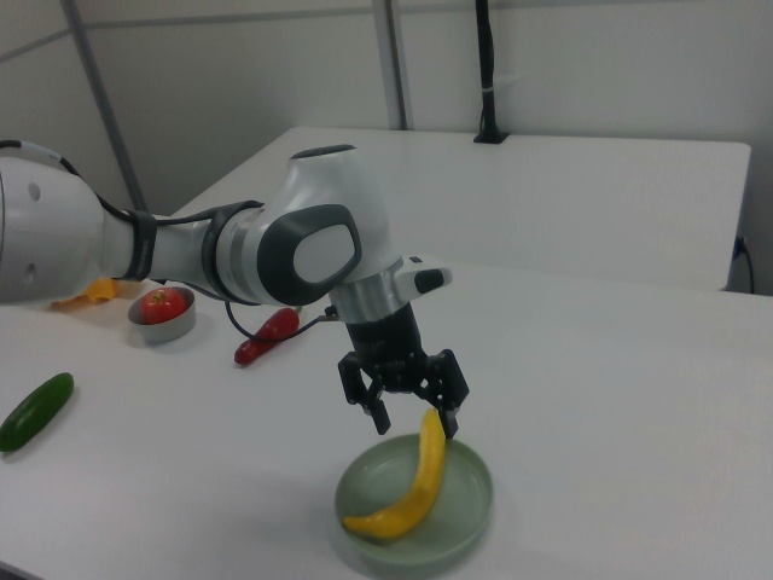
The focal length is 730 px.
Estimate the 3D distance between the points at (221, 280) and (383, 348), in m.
0.18
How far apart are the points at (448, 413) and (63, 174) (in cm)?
46.4
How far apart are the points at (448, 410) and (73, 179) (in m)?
0.45
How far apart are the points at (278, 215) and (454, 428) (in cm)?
31.9
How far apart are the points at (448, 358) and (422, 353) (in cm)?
3.1
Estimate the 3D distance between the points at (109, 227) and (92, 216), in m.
0.10
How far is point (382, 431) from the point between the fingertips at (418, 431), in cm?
4.5
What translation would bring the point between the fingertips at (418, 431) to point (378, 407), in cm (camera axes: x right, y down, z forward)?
-4.6, -2.6, 1.2
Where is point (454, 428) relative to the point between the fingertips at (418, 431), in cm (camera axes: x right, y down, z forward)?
3.8, -1.2, -3.9
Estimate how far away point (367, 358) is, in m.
0.78
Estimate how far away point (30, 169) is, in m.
0.51
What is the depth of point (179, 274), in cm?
71.8
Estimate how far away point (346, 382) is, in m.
0.85
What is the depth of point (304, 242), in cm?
65.6
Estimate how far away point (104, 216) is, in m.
0.56
